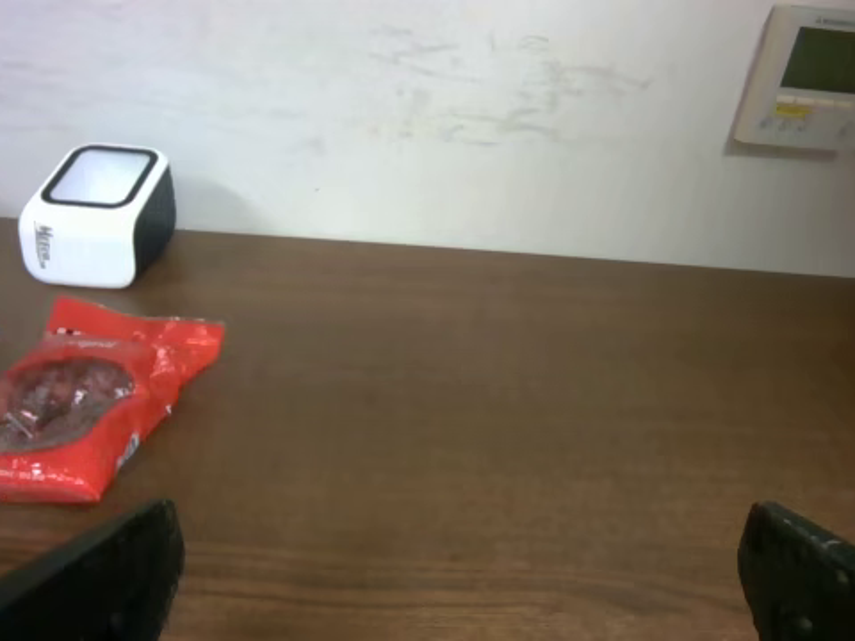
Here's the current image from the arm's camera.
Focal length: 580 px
Along the tool's pointing axis, how far past the tip is the red sachet? No need to be exact. Don't use digits.
One hundred ninety-four millimetres.
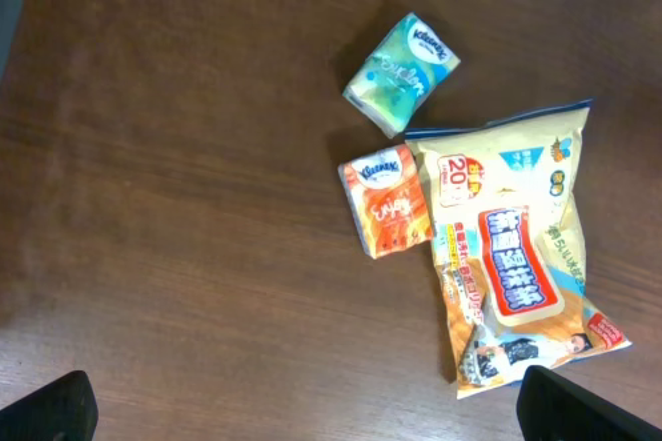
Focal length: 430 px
Along the tool's pointing axis, how far past the tip is the packet at x=497, y=168? No need to be exact. Don't use digits.
Two hundred forty-five millimetres.
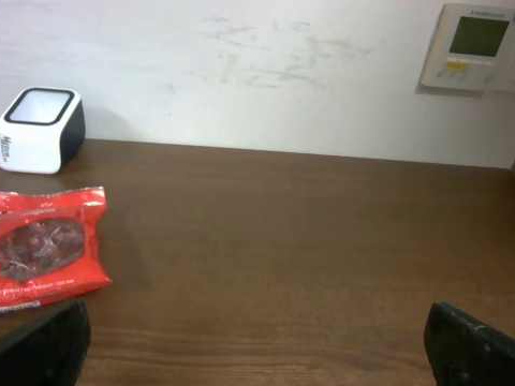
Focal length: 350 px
Along the tool's pointing axis, how far past the tip is the packet at x=42, y=268? No need to be exact. Don't use digits.
One hundred sixty-six millimetres.
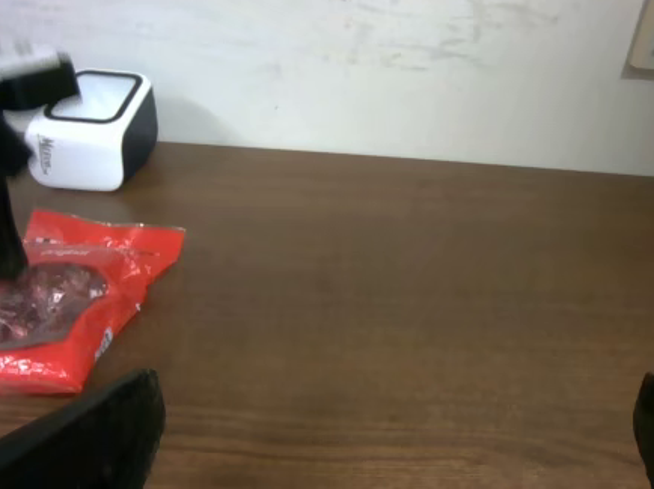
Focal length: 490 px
Along the tool's pointing axis, how far past the tip is the red sachet? No need to be exact. Don't use digits.
One hundred sixty-six millimetres.
